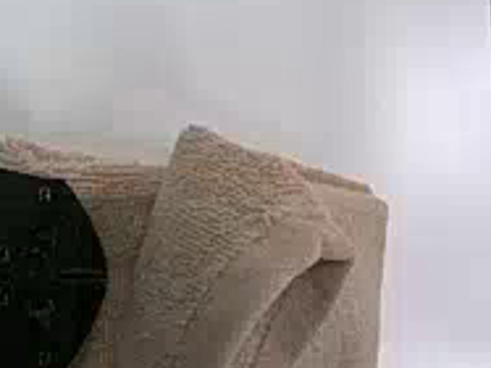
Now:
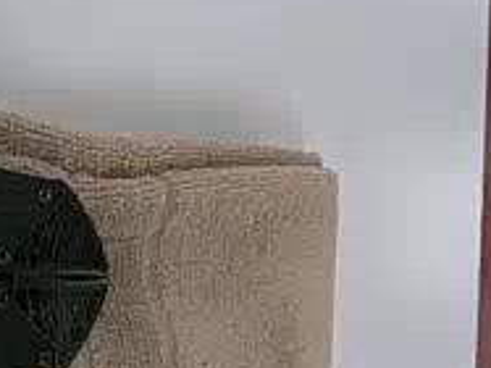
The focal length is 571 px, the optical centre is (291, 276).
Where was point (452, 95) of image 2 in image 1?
out of view
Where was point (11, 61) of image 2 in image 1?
out of view
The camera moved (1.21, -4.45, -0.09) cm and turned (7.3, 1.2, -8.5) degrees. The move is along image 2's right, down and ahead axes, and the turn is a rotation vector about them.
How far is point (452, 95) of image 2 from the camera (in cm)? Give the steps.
Match in image 1: out of view, so can't triangulate
Depth ~ 40.2 cm
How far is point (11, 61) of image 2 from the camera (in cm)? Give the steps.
Match in image 1: out of view, so can't triangulate
Depth ~ 17.2 cm
